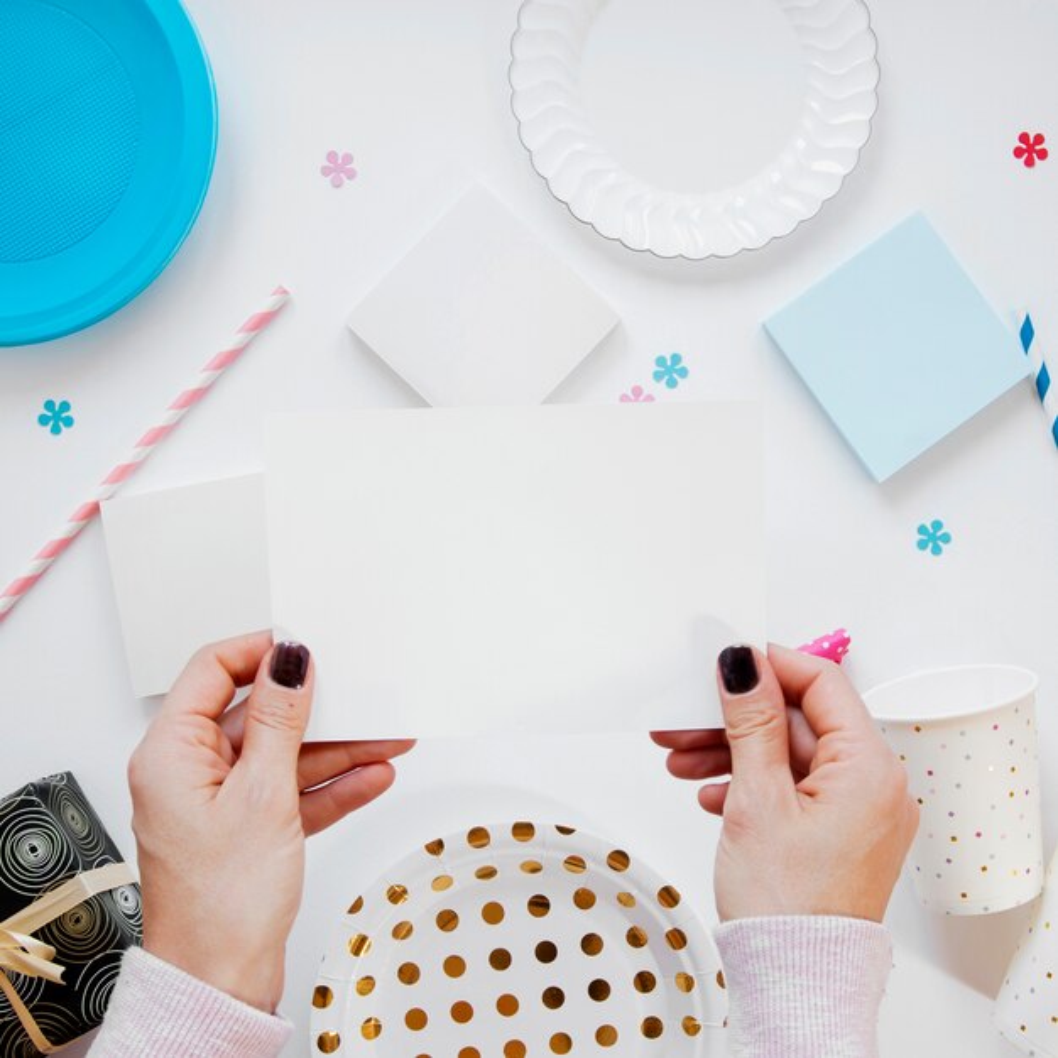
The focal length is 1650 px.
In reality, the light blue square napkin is 95mm wide.
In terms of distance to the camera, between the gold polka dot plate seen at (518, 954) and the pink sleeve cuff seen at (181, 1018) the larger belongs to the gold polka dot plate.
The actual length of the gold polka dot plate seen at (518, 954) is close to 175mm.
